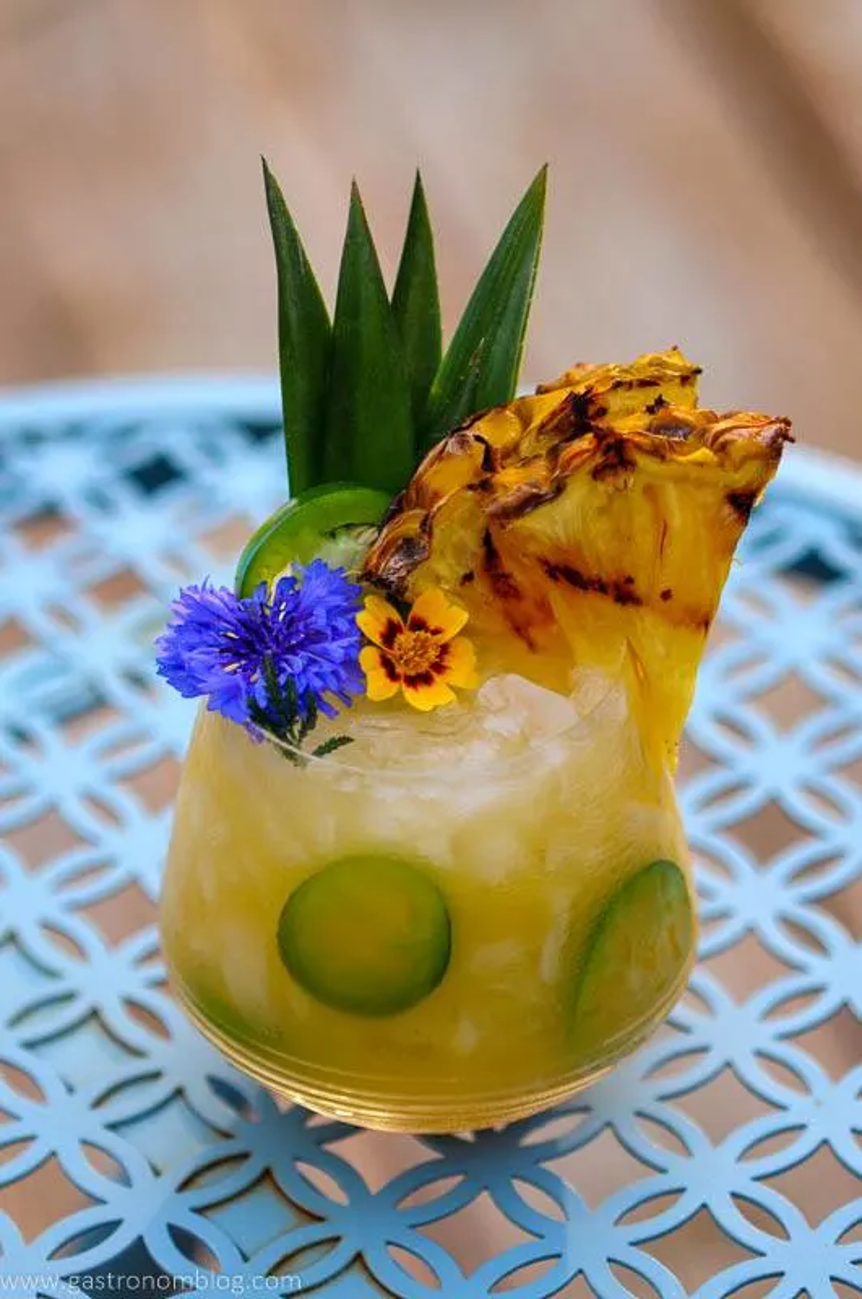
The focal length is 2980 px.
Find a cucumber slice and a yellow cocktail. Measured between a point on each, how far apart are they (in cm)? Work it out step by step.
Cucumber slice: at (633, 955), depth ≈ 51.3 cm
Yellow cocktail: at (452, 705), depth ≈ 49.8 cm
Gap across the image ≈ 5.4 cm
Depth gap = 51.3 - 49.8 = 1.5 cm
Total distance = √(gap across the image² + depth gap²) = √(5.4² + 1.5²) = 5.6 cm
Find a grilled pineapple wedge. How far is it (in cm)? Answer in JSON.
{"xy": [590, 528], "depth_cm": 48.5}
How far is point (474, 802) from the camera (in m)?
0.495
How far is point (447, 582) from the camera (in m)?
0.493
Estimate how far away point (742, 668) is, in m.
0.658
